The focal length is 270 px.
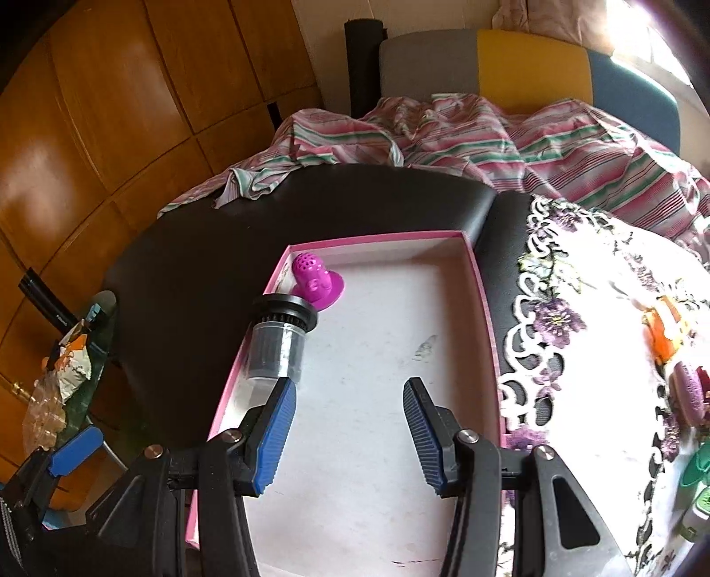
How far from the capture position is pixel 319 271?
24.6 cm

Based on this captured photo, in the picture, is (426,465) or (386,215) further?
(386,215)

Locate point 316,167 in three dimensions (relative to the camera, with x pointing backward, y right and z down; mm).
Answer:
(-531, -72, -308)

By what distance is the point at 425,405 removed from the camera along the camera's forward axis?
96 mm

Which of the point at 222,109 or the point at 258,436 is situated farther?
the point at 222,109

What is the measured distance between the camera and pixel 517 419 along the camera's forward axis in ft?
0.500

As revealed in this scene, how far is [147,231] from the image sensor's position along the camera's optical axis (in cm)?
62.8

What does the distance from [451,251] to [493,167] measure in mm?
353

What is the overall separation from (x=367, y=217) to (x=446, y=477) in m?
0.341

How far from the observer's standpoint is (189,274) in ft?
1.255

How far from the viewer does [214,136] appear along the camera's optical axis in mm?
800

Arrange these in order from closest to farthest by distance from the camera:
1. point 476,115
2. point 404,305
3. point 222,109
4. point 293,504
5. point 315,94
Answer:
point 293,504 → point 404,305 → point 476,115 → point 222,109 → point 315,94

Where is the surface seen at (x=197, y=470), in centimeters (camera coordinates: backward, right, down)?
(-6.2, -4.5, 4.8)

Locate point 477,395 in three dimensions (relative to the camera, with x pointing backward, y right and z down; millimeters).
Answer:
(-170, 90, 60)

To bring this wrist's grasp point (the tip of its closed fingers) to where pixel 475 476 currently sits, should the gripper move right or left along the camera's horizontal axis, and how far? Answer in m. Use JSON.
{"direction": "right", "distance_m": 0.033}

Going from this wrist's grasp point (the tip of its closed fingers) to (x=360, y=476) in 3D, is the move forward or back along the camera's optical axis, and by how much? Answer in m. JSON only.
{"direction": "forward", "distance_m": 0.026}

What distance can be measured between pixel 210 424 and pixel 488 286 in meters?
0.288

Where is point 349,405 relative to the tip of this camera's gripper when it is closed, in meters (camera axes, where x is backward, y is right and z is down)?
(-0.061, -0.001, 0.033)

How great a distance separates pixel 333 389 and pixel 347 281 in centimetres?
11.5

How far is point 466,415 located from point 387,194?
33.8cm

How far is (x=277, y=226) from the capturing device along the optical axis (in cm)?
39.8

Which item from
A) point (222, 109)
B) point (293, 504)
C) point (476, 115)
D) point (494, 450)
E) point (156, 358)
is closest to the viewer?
point (494, 450)

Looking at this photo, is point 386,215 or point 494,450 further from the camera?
point 386,215

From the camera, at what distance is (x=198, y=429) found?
0.208 m

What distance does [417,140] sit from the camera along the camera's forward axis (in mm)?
545

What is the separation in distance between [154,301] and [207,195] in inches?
15.77

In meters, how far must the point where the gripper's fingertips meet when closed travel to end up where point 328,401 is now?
0.076
